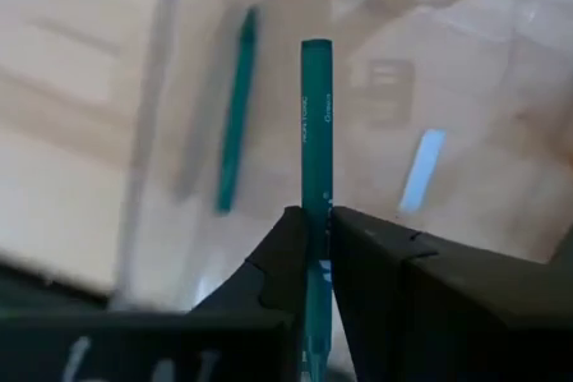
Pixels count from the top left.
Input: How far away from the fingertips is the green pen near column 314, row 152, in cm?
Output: Looks like 2.0cm.
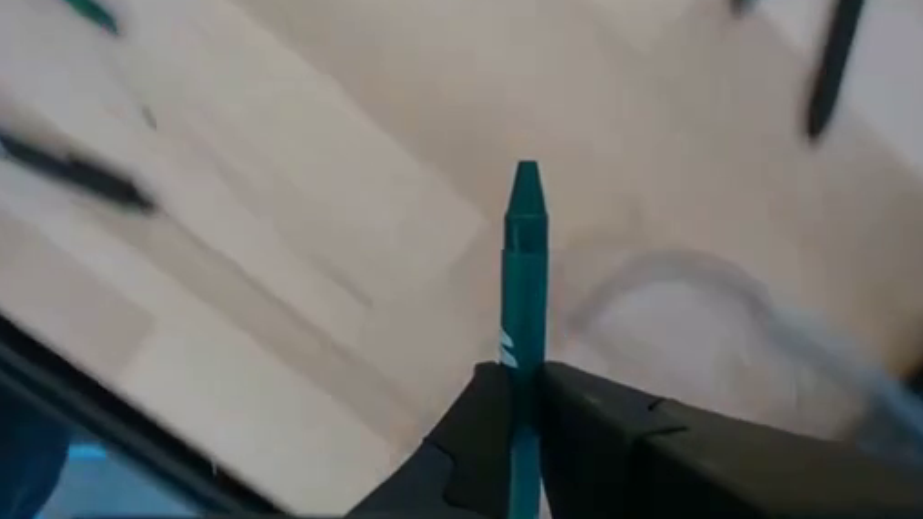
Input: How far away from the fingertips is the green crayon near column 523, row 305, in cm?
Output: Looks like 1.8cm.
